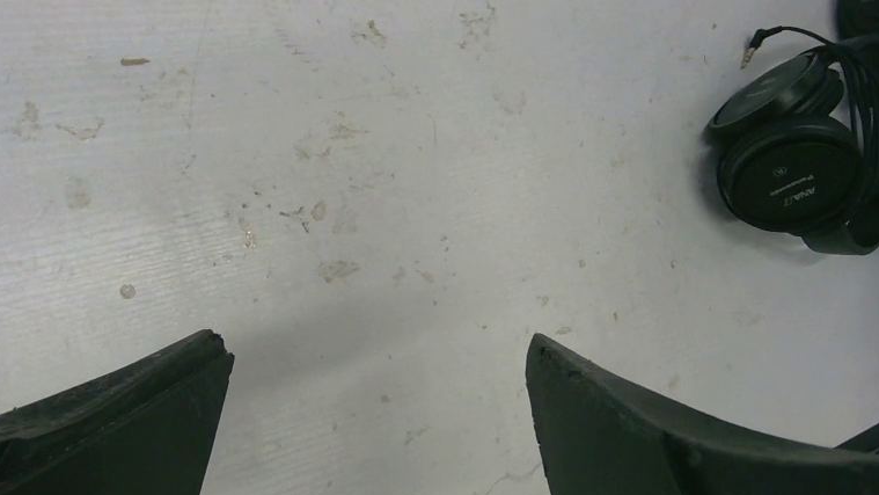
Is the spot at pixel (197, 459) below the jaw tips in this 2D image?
Yes
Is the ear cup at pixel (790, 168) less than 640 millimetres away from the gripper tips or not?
Yes
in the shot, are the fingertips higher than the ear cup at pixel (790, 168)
No
